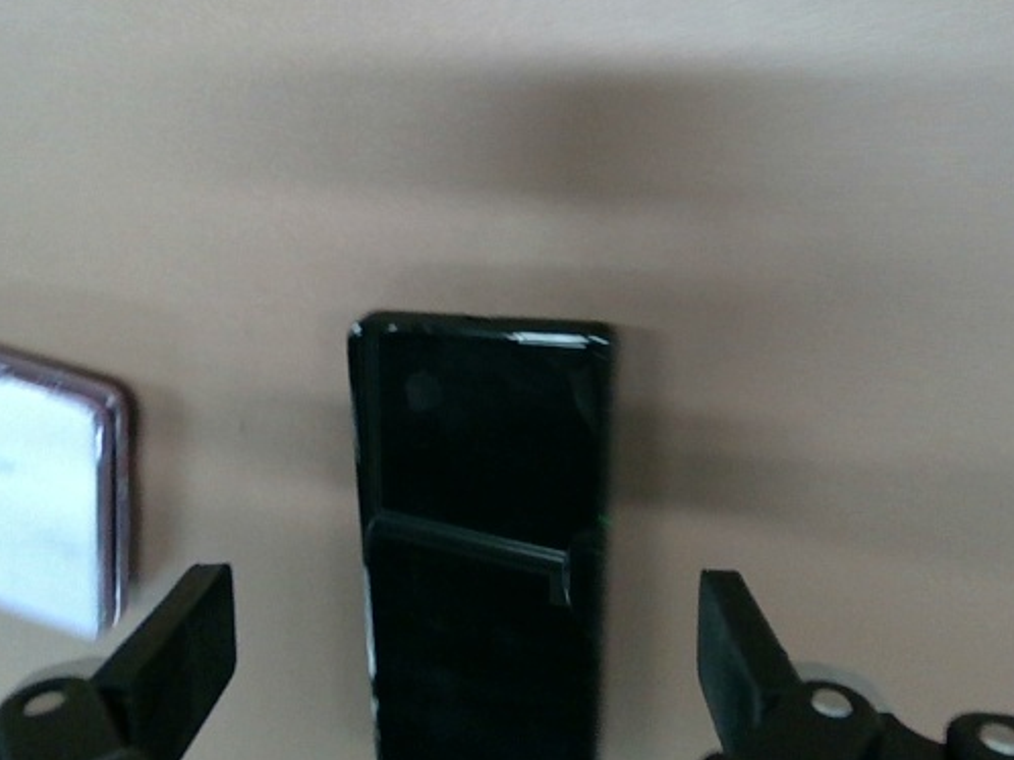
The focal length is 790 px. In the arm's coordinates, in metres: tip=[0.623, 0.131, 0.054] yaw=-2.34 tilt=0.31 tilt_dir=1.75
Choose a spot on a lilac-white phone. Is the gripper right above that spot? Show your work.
Lilac-white phone: at (3, 506)
Spot straight below the gripper: (511, 462)
Error right in the picture ≈ -0.159 m
Error up in the picture ≈ -0.027 m
Picture right, in the arm's axes = (cos(yaw), sin(yaw)) = (cos(-2.34), sin(-2.34)) = (-0.696, -0.718)
Picture up, in the arm's axes = (-sin(yaw), cos(yaw)) = (0.718, -0.696)
Move = error right · picture right + error up · picture up = -0.159 · (-0.696, -0.718) + (-0.027) · (0.718, -0.696) = (0.091, 0.133) m
Target = tip + move = (0.623, 0.131) + (0.091, 0.133) = (0.714, 0.264) m
Length of the move = √(0.091² + 0.133²) = 0.161 m
Lined up (within 0.02 m)? 0.161 ≥ 0.02, so no
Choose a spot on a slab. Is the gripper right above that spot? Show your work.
Slab: at (481, 506)
Spot straight below the gripper: (511, 462)
Error right in the picture ≈ -0.009 m
Error up in the picture ≈ -0.014 m
Picture right, in the arm's axes = (cos(yaw), sin(yaw)) = (cos(-2.34), sin(-2.34)) = (-0.696, -0.718)
Picture up, in the arm's axes = (-sin(yaw), cos(yaw)) = (0.718, -0.696)
Move = error right · picture right + error up · picture up = -0.009 · (-0.696, -0.718) + (-0.014) · (0.718, -0.696) = (-0.004, 0.016) m
Target = tip + move = (0.623, 0.131) + (-0.004, 0.016) = (0.619, 0.147) m
Length of the move = √((-0.004)² + 0.016²) = 0.016 m
Lined up (within 0.02 m)? 0.016 < 0.02, so yes
